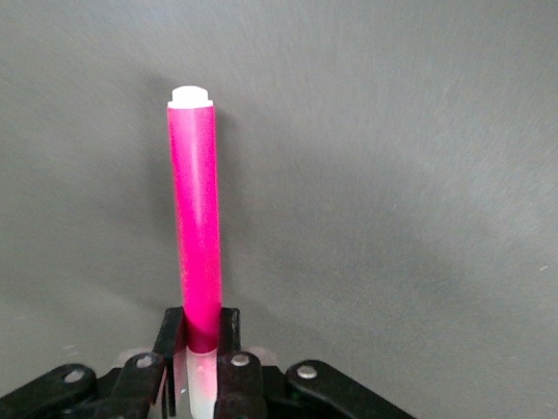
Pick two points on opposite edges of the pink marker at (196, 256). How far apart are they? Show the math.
True size ≈ 1.3 cm
Edges: (180, 257), (219, 255)
Size in the image = √((219 − 180)² + (257 − 255)²) = 39 px
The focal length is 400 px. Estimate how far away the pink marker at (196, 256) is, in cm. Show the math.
Distance = focal length × true size ÷ size in the image = 400 × 1.3 ÷ 39 = 13.3 cm
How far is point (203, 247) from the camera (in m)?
0.131
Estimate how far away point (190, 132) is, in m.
0.118
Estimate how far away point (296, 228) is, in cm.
16.7
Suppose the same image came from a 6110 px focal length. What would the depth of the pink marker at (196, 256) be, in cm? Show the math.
Distance = focal length × true size ÷ size in the image = 6110 × 1.3 ÷ 39 = 203.7 cm
